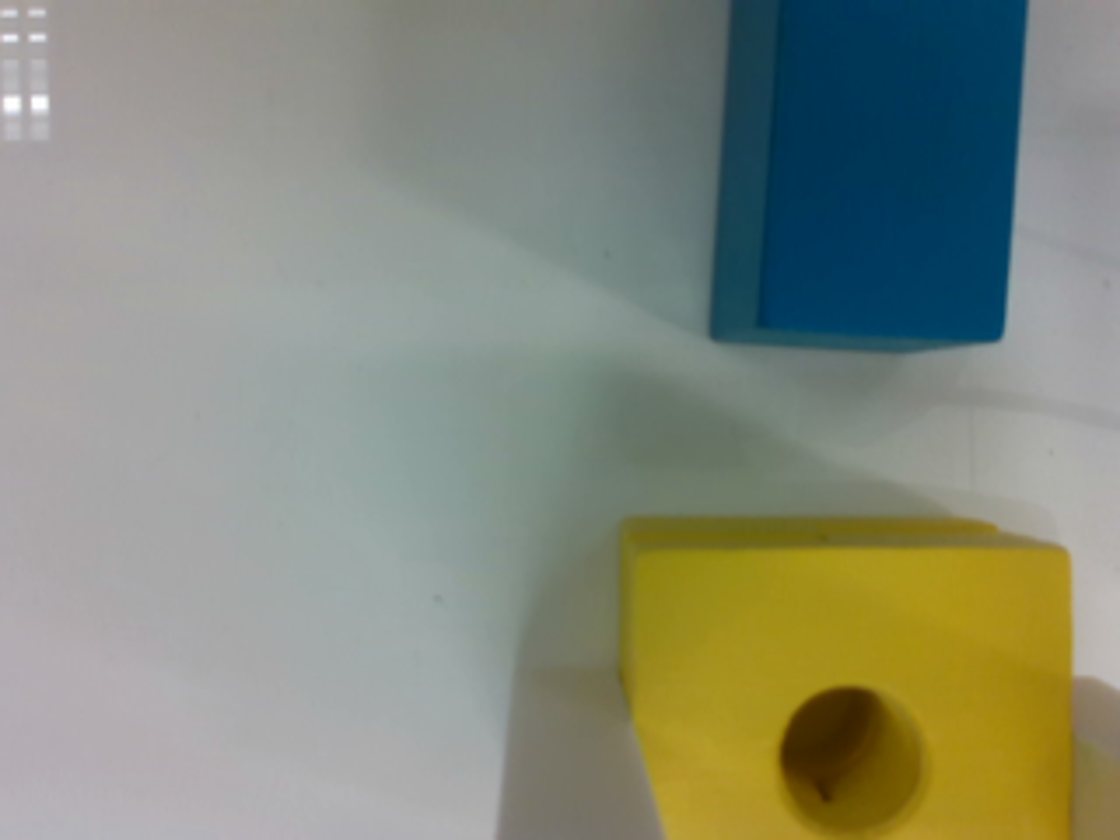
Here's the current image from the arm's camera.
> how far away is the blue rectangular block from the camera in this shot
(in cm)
I'd estimate 12.6 cm.
